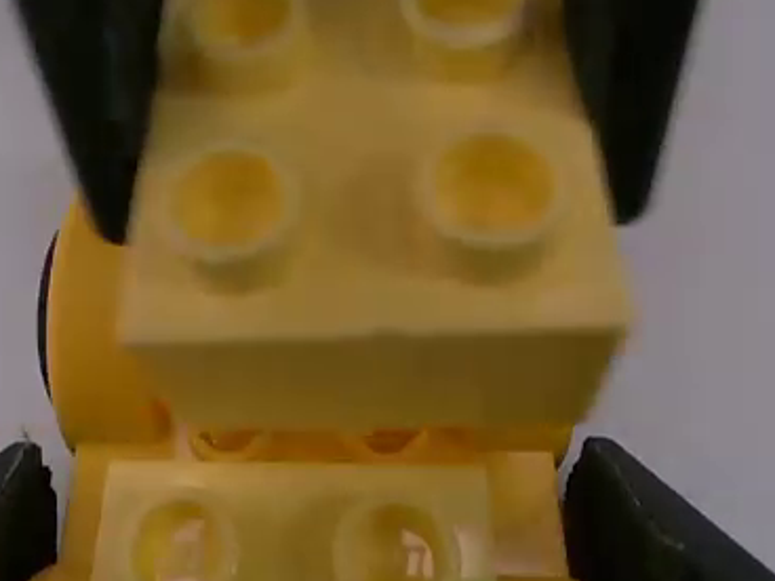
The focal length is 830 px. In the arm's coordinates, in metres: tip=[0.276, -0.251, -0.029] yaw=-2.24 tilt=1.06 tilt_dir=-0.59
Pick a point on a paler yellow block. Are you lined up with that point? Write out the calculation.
Paler yellow block: pixel (371, 241)
Spot straight below the gripper: (293, 493)
Error right in the picture ≈ 0.012 m
Error up in the picture ≈ 0.004 m
Picture right, in the arm's axes = (cos(yaw), sin(yaw)) = (cos(-2.24), sin(-2.24)) = (-0.620, -0.784)
Picture up, in the arm's axes = (-sin(yaw), cos(yaw)) = (0.784, -0.620)
Move = error right × picture right + error up × picture up = 0.012 × (-0.620, -0.784) + 0.004 × (0.784, -0.620) = (-0.004, -0.012) m
Goal = tip + move = (0.276, -0.251) + (-0.004, -0.012) = (0.272, -0.263) m
Distance to move = √((-0.004)² + (-0.012)²) = 0.013 m
Lined up (within 0.02 m)? 0.013 < 0.02, so yes
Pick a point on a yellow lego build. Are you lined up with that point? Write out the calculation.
Yellow lego build: pixel (325, 377)
Spot straight below the gripper: (293, 493)
Error right in the picture ≈ 0.007 m
Error up in the picture ≈ -0.003 m
Picture right, in the arm's axes = (cos(yaw), sin(yaw)) = (cos(-2.24), sin(-2.24)) = (-0.620, -0.784)
Picture up, in the arm's axes = (-sin(yaw), cos(yaw)) = (0.784, -0.620)
Move = error right × picture right + error up × picture up = 0.007 × (-0.620, -0.784) + (-0.003) × (0.784, -0.620) = (-0.007, -0.004) m
Goal = tip + move = (0.276, -0.251) + (-0.007, -0.004) = (0.269, -0.255) m
Distance to move = √((-0.007)² + (-0.004)²) = 0.008 m
Lined up (within 0.02 m)? 0.008 < 0.02, so yes
